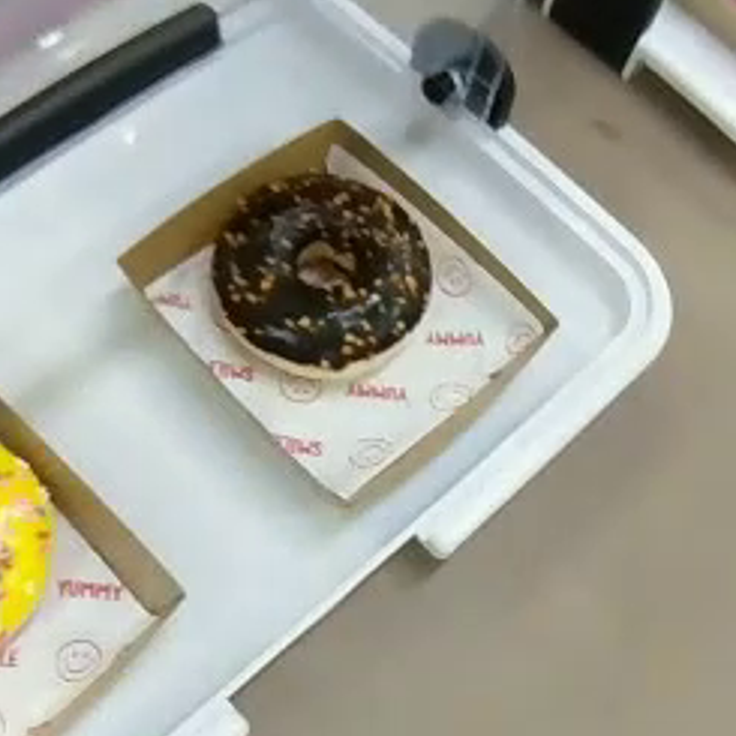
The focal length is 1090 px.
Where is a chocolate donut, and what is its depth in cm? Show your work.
Location: (325, 274)
Endpoints: (233, 218), (410, 331)
Size in pixels = sqrt((410 - 233)^2 + (331 - 218)^2) = 210 px
Real size: about 9.0 cm
Depth = focal length * real size / size in pixels = 1090 * 9.0 / 210 = 46.7 cm
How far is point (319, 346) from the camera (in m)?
0.43
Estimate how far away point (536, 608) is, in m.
0.44
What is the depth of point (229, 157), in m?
0.50
